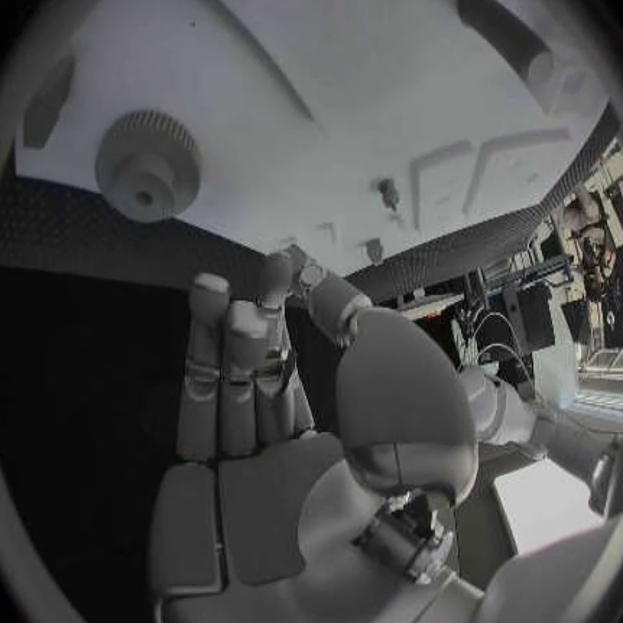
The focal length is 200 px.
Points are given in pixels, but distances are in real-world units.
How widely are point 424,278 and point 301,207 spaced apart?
458mm

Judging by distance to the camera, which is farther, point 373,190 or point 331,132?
point 373,190

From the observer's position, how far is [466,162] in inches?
4.29

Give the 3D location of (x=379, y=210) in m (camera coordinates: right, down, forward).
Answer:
(0.066, -0.080, 0.174)

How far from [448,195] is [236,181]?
0.611 feet

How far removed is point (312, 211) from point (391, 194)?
0.217ft

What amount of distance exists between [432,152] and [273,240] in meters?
0.153

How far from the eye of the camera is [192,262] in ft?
0.597

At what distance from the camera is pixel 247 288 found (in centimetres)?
28.5

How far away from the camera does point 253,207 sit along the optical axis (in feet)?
0.453

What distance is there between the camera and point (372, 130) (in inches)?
3.75

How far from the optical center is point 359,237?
0.719 ft

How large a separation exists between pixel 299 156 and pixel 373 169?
0.185 feet

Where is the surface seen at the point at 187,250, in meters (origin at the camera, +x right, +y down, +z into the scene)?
(-0.119, -0.048, 0.162)

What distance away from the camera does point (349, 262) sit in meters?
0.279

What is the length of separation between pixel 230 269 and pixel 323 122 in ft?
0.563

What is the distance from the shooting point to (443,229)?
0.733 feet

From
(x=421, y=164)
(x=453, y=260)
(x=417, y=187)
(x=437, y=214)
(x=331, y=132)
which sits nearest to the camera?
(x=331, y=132)

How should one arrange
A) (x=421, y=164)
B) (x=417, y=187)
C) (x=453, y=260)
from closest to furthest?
(x=421, y=164) → (x=417, y=187) → (x=453, y=260)

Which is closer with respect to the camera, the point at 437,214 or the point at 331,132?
the point at 331,132

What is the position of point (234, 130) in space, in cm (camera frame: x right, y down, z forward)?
(-4.0, -7.5, 8.0)

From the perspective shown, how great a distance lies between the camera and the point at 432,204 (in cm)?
15.9

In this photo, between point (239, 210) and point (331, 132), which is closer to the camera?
point (331, 132)
